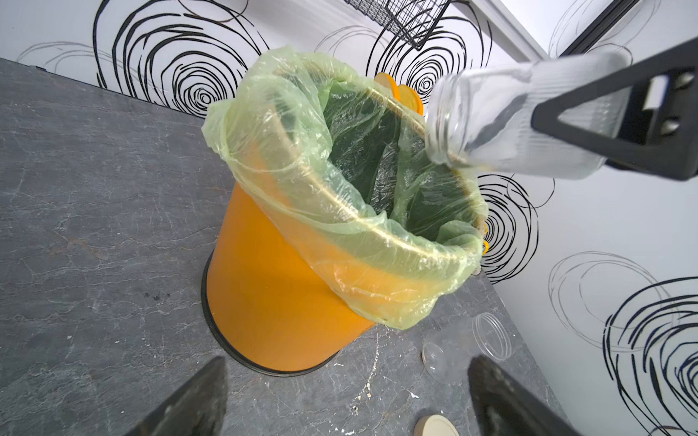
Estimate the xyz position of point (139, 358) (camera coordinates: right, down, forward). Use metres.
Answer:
(-0.216, 0.136, 0.264)

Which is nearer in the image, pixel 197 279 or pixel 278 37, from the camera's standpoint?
pixel 197 279

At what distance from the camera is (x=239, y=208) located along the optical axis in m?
0.222

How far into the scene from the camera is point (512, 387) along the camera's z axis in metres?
0.073

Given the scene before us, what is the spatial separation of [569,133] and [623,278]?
0.617 meters

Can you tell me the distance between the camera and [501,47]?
0.618 m

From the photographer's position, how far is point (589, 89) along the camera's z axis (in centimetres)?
15.5

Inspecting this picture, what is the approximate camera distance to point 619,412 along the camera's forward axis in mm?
533

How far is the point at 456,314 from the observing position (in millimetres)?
563

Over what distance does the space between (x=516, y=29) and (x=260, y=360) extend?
2.495ft

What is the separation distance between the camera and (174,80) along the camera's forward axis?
492mm

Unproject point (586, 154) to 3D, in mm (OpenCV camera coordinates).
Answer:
(161, -40, 175)

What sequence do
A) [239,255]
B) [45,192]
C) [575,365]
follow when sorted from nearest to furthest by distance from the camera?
[239,255] → [45,192] → [575,365]

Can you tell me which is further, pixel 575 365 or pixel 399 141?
pixel 575 365

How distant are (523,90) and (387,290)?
170 mm

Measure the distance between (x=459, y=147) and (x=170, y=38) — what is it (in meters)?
0.522

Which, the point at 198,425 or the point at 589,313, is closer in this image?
the point at 198,425

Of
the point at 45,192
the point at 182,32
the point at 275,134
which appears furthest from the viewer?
the point at 182,32

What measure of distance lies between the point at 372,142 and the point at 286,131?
0.208 meters

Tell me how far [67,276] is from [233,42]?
0.426 meters

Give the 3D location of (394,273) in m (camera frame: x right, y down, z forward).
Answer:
(0.028, 0.033, 0.163)

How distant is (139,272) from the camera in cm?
30.8

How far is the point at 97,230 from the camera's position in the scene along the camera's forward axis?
0.310 metres
